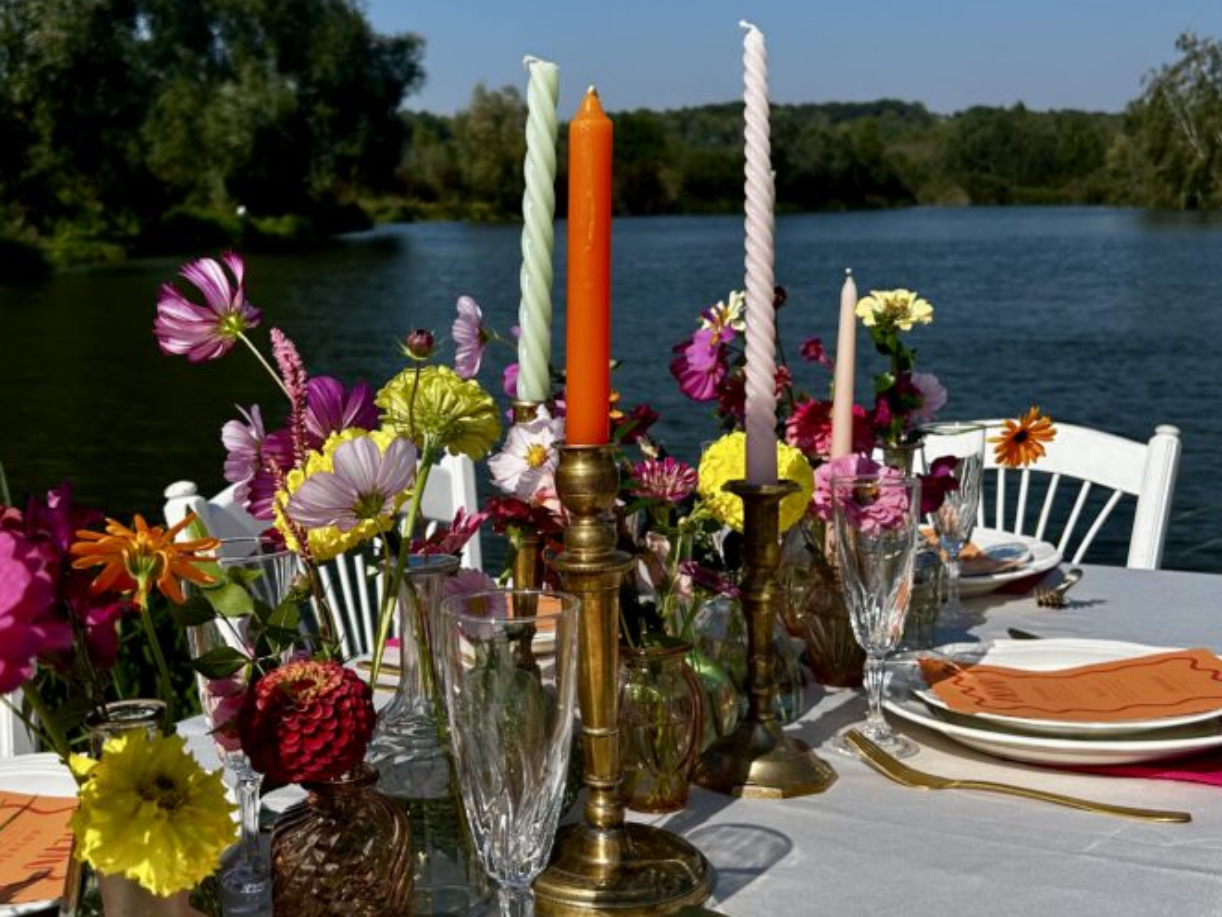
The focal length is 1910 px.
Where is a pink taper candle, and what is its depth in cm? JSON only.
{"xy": [756, 263], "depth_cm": 95.1}
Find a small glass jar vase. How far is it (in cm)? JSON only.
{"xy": [428, 766], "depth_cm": 85.4}
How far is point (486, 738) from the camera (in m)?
0.734
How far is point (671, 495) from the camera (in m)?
0.978
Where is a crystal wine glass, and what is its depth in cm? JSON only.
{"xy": [510, 736], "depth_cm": 73.3}
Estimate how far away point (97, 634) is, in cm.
73.1
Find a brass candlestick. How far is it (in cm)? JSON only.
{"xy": [604, 840], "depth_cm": 84.4}
